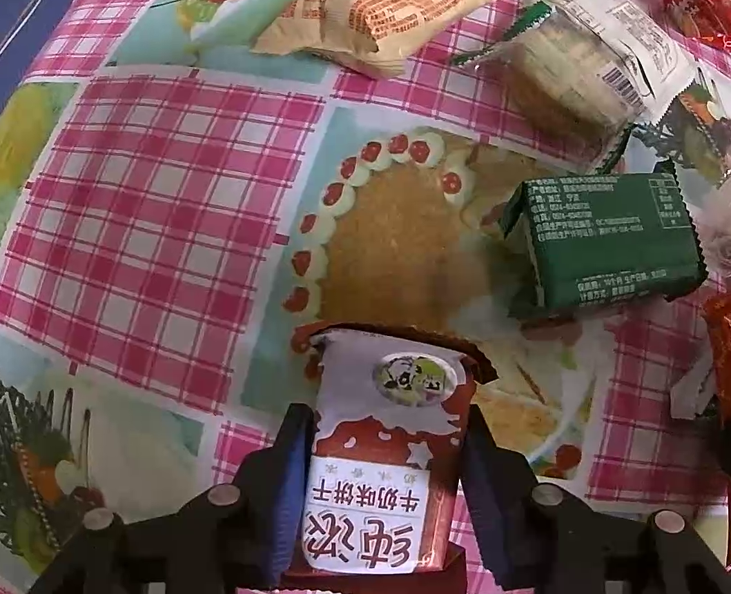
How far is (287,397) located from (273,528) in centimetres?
5.8

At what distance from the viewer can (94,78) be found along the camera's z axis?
0.513 feet

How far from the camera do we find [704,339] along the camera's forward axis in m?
0.132

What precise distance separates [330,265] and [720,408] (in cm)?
14.5

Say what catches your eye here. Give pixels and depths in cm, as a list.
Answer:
- checked tablecloth (154, 220): 14.1 cm
- red-and-white biscuit packet (382, 455): 9.8 cm

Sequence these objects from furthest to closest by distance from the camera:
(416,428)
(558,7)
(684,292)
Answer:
(558,7)
(684,292)
(416,428)

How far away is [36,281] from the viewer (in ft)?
0.443

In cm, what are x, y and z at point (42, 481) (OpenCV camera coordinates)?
(-12.7, 7.1, 11.8)

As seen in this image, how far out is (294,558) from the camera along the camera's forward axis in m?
0.091

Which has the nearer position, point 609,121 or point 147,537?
point 147,537

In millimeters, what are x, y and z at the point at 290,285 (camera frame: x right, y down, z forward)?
(-24, -4, 136)

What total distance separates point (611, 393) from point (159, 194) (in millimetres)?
180

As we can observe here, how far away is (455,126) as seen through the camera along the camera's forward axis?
15.0 cm

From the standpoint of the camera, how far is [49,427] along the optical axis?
0.123 m

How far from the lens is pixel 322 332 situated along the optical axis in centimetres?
10.9

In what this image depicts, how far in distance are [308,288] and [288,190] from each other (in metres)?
0.036

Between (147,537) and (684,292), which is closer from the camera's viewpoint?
(147,537)

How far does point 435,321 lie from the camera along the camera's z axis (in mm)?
134
